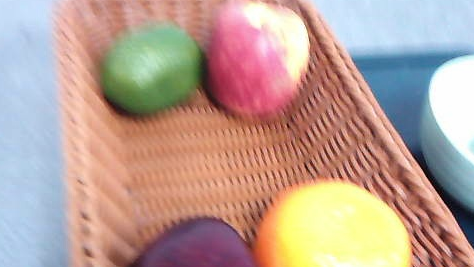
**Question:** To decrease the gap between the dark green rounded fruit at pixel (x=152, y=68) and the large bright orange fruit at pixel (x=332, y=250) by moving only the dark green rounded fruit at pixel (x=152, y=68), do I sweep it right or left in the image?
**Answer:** right

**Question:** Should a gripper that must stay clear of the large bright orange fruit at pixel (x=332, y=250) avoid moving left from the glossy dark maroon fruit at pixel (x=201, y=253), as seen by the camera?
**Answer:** no

